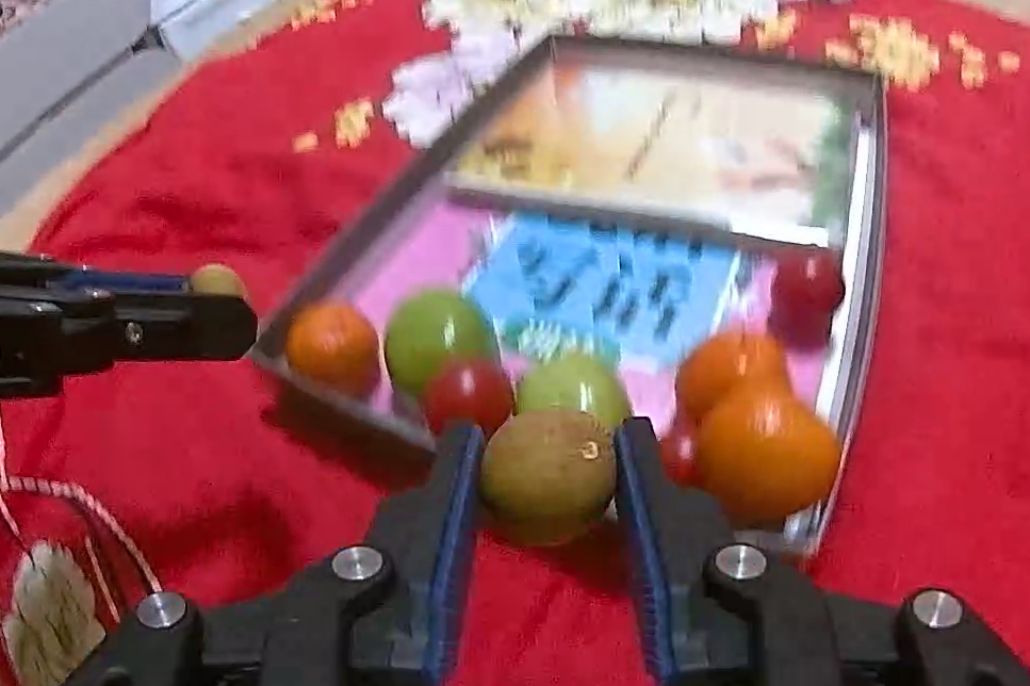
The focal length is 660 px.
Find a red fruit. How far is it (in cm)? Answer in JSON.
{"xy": [467, 391], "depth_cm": 20.3}
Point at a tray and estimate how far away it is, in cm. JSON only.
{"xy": [461, 199], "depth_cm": 34.7}
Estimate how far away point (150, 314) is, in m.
0.144
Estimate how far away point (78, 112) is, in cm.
99.2
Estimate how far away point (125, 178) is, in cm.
43.2
